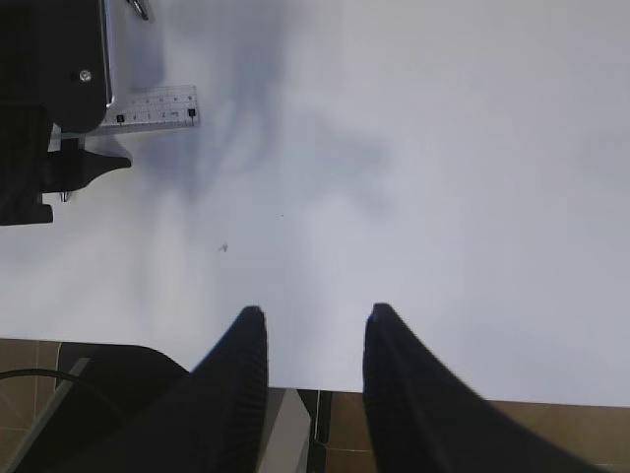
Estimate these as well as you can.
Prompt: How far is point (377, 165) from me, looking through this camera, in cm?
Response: Point (377, 165) sits about 34.3 cm away.

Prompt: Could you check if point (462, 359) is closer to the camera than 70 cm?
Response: Yes

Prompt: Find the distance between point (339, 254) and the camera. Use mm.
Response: 345 mm or so.

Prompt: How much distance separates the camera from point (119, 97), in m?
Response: That's 0.211 m.

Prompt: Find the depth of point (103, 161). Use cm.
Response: Depth: 34.5 cm.

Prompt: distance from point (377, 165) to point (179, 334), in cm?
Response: ~18.7 cm

